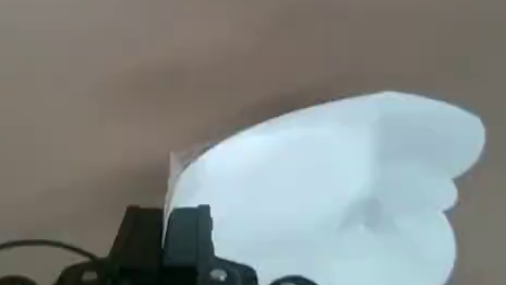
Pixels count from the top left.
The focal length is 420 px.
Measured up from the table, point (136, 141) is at 0.0 inches.
